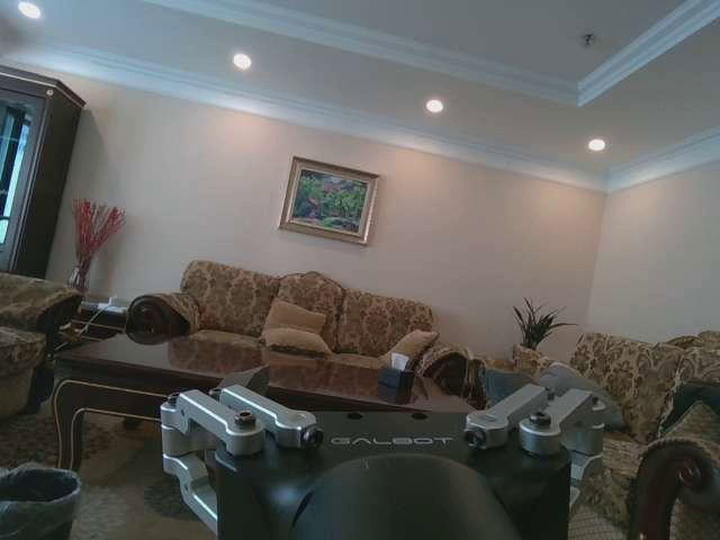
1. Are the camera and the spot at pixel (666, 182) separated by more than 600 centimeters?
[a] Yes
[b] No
b
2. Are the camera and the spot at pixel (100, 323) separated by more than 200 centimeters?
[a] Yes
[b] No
a
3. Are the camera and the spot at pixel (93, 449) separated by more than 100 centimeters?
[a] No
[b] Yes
b
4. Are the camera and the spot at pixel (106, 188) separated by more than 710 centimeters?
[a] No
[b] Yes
a
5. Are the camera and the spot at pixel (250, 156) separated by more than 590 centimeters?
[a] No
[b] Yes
a
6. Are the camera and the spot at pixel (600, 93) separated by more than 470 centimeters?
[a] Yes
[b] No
b
